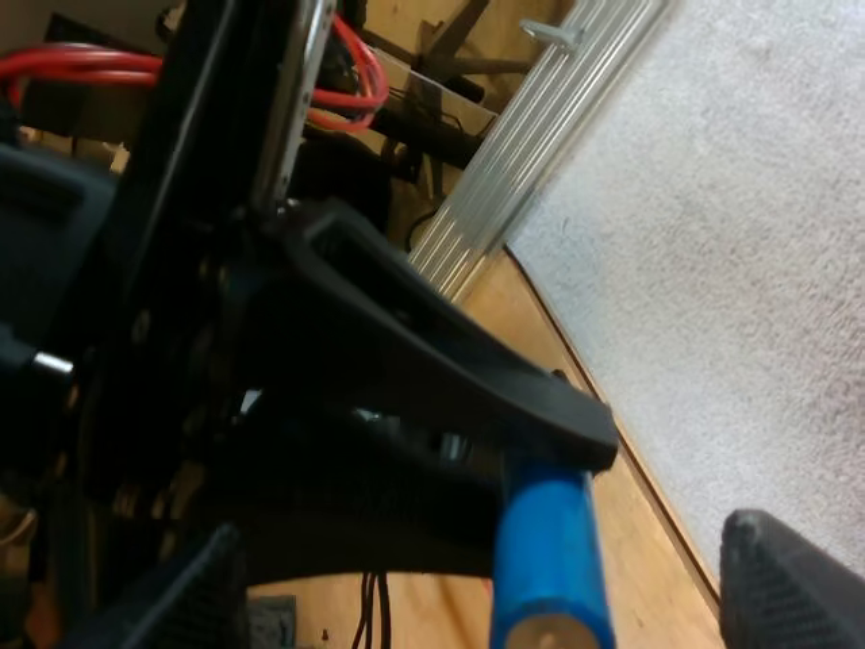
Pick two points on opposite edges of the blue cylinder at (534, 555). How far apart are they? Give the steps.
Physical size ≈ 1.7 cm
Edge pixels: (495, 555), (599, 555)
Size in the image = 599 - 495 = 104 px
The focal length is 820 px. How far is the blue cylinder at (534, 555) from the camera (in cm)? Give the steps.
Depth = focal length * physical size / size in the image = 820 * 1.7 / 104 = 13.4 cm
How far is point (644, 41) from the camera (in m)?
0.55
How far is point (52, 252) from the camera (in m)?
0.14
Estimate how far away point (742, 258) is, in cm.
43.9
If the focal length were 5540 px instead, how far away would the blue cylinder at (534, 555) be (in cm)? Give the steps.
Depth = focal length * physical size / size in the image = 5540 * 1.7 / 104 = 90.6 cm
